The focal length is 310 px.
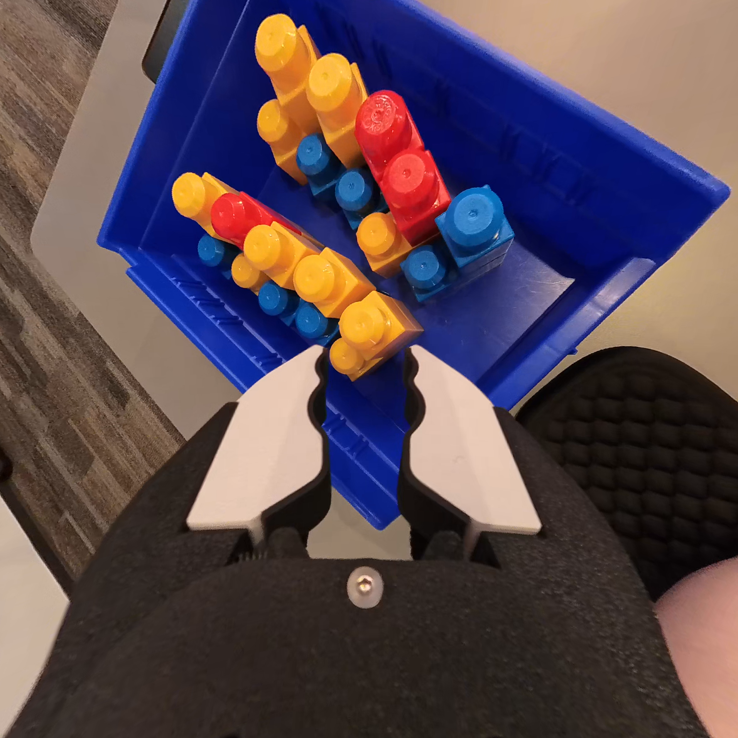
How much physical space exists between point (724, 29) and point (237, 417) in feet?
1.102

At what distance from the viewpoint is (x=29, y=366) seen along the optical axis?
171.6 cm

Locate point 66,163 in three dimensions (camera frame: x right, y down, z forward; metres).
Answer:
(-0.360, -0.245, 0.371)

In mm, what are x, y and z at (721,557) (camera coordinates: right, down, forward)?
(221, 118, 194)

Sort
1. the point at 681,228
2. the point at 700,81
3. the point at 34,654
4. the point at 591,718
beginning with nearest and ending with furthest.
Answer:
the point at 591,718
the point at 681,228
the point at 700,81
the point at 34,654

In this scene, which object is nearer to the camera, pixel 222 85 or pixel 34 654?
pixel 222 85

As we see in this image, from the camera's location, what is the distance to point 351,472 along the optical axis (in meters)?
0.197

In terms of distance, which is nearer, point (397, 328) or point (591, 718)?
point (591, 718)

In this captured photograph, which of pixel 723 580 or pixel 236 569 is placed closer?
pixel 236 569

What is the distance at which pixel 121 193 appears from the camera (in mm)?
213

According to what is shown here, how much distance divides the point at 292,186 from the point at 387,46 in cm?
13.4

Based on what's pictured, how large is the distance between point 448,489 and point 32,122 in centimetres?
245.2

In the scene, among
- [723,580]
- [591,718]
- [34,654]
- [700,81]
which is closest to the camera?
[591,718]

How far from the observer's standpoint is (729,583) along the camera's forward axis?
0.163 meters

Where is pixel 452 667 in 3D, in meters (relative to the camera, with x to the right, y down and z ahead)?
(0.011, 0.040, 0.042)

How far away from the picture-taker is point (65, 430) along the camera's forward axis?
166.8cm

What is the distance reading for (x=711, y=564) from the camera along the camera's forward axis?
0.644ft

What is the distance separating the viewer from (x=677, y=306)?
0.662 ft

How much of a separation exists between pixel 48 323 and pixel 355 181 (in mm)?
2179

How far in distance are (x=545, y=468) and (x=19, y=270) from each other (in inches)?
99.22

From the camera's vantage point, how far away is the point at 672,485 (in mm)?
198

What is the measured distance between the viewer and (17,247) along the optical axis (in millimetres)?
1627
